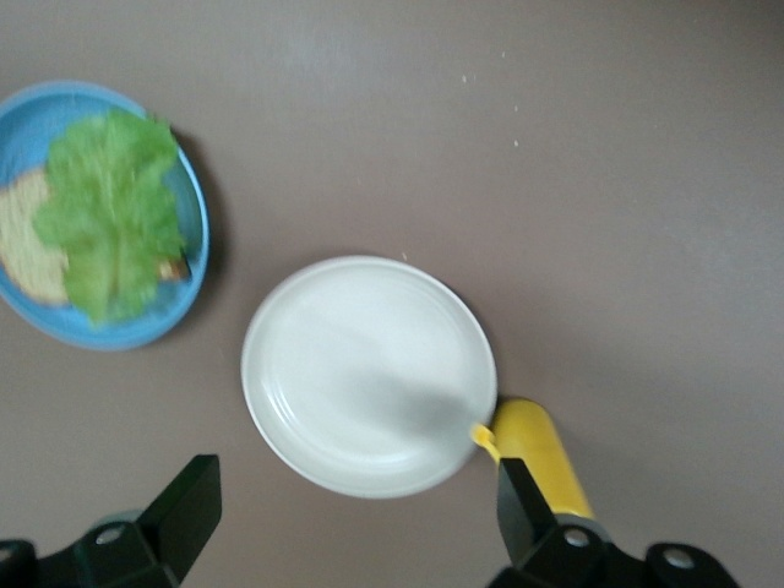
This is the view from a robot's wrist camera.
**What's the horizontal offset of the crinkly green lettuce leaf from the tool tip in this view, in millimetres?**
My estimate is 193 millimeters left.

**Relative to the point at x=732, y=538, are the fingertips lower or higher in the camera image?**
The fingertips are higher in the camera image.

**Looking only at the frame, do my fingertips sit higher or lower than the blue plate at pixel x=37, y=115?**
In the frame, the fingertips appear lower than the blue plate at pixel x=37, y=115.

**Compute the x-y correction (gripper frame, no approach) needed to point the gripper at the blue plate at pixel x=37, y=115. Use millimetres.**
Just 255 millimeters left and 172 millimeters up.

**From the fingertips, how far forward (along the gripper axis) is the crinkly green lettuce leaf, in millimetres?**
192 millimeters more.

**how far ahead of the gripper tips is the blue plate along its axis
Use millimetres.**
212 millimeters along the approach axis.

